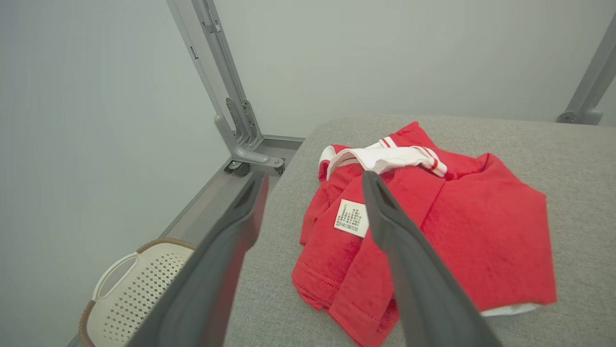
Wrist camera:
- Between the spot at (496, 79) and the pale perforated basket at (130, 289), how far is it, in cm?
- 94.5 cm
- How far back from the pale perforated basket at (130, 289) is the spot at (383, 25) along the optical axis, in cm?
- 10.9 cm
- What depth does the camera see the spot at (336, 68) at, in cm?
- 68.3 cm
- what is distance of the spot at (261, 312) to the camera
Use cm.
- 22.2 cm
- Find the distance between the spot at (280, 227) and the camera. Use cm.
- 29.7 cm
